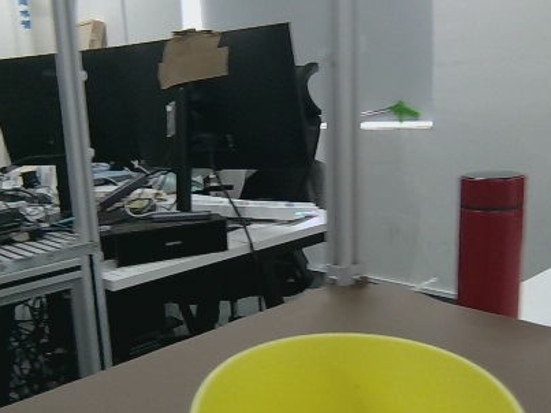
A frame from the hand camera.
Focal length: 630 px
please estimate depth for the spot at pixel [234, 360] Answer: 146 mm
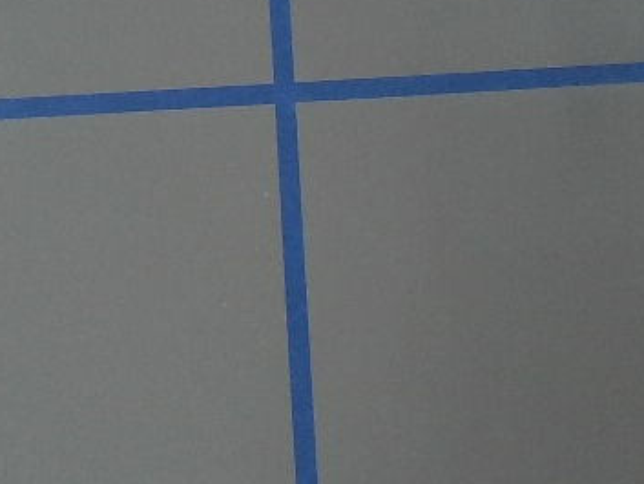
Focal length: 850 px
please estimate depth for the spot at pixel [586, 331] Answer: 403 mm
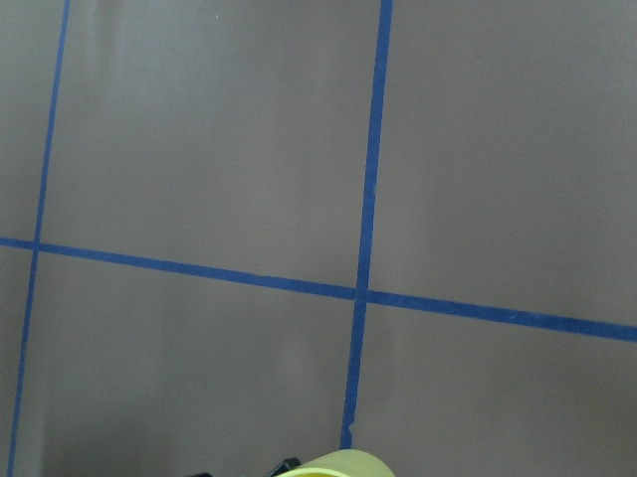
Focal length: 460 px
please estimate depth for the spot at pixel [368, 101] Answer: 368 mm
